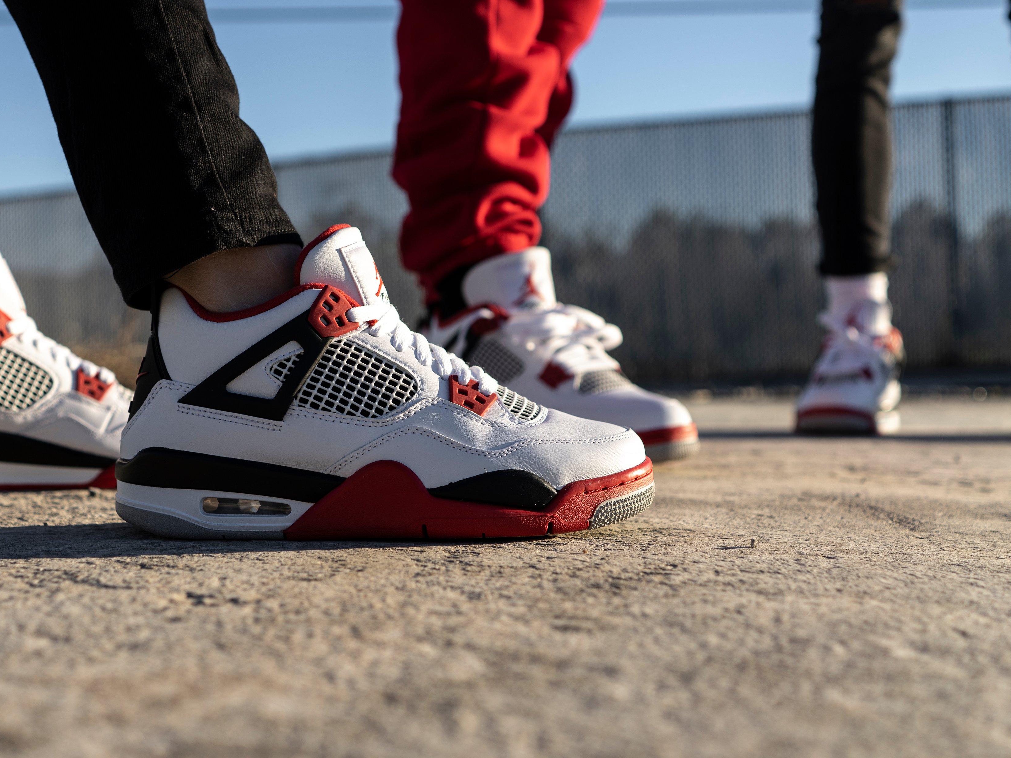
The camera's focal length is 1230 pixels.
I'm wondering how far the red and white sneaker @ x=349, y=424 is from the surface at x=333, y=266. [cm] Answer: 9.0 cm
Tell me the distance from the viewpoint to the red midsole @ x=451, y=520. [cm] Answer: 66.4 cm
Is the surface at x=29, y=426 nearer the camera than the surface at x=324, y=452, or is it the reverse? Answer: the surface at x=324, y=452
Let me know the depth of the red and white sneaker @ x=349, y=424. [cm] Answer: 67.5 cm
